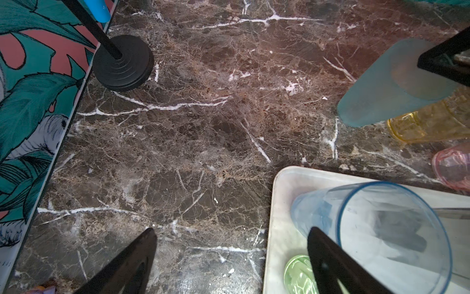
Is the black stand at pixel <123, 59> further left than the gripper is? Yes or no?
Yes

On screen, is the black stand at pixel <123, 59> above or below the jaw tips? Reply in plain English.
In the picture, the black stand at pixel <123, 59> is above the jaw tips.

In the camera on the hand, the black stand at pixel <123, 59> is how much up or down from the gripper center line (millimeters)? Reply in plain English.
Measured in the wrist cam image, the black stand at pixel <123, 59>'s vertical distance from the end effector's aim line is 78 millimeters up.

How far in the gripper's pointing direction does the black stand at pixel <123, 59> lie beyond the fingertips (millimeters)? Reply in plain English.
The remaining forward travel before the fingers are even with the black stand at pixel <123, 59> is 280 millimeters.

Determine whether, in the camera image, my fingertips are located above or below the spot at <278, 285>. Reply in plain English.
In the camera image, the fingertips are above the spot at <278, 285>.

